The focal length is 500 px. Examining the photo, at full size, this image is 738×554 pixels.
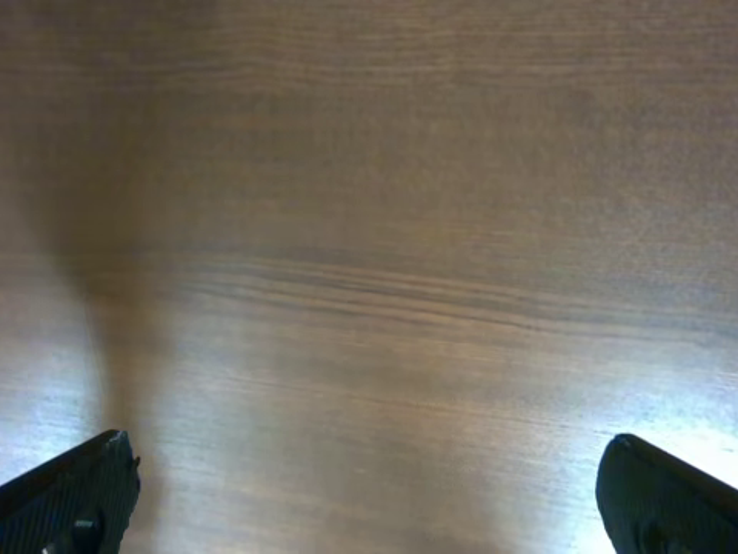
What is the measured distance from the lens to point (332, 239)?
386 mm

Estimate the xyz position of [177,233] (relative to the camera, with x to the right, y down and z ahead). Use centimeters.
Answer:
(-15.9, -3.6, 41.2)

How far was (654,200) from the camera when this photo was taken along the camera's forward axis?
33.5cm

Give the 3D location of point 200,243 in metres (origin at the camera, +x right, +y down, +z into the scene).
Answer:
(-0.138, -0.027, 0.410)

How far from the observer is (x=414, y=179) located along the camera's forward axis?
0.365m

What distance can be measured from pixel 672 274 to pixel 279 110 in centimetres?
30.5

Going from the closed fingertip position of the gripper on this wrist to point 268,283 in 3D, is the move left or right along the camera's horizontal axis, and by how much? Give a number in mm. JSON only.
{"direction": "left", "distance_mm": 81}

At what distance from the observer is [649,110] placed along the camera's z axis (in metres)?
0.326

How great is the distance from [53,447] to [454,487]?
38.3cm

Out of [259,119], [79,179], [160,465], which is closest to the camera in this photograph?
[259,119]

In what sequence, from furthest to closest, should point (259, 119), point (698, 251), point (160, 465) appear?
1. point (160, 465)
2. point (259, 119)
3. point (698, 251)

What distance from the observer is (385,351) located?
1.286 feet

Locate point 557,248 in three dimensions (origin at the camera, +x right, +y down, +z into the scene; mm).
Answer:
(133, -20, 353)

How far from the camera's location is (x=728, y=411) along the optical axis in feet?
1.138

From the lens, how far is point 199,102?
390 mm

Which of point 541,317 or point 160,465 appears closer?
point 541,317

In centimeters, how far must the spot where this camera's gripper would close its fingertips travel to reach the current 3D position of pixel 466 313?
28.8

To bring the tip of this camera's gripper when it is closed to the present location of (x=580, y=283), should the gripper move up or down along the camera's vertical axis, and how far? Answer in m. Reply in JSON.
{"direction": "up", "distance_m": 0.030}

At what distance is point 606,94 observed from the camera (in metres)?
0.330

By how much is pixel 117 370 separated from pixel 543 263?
1.231ft

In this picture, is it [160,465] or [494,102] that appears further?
[160,465]

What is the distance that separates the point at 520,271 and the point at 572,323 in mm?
53

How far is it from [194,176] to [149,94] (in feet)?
0.243

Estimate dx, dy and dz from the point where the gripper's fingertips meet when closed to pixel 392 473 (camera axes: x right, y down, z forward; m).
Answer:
(0.020, 0.126, 0.313)

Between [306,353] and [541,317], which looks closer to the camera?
[541,317]

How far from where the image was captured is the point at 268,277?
0.402 m
